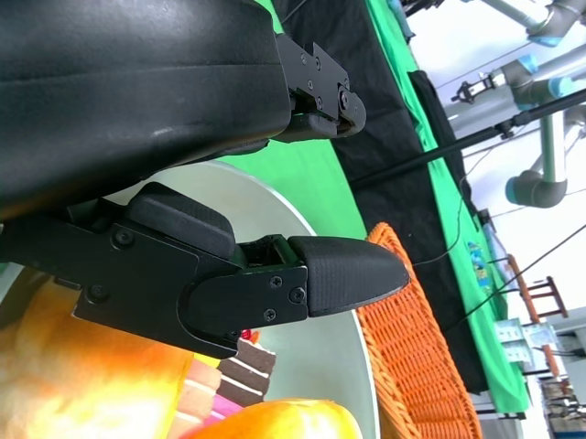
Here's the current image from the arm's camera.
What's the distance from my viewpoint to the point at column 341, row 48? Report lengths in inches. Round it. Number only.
32
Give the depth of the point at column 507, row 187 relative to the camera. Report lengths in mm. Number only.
1356
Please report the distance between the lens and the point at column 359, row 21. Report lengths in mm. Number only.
785
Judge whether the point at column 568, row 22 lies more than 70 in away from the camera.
no
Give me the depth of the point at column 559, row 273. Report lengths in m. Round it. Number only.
1.76
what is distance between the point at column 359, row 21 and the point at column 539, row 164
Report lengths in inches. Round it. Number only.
37
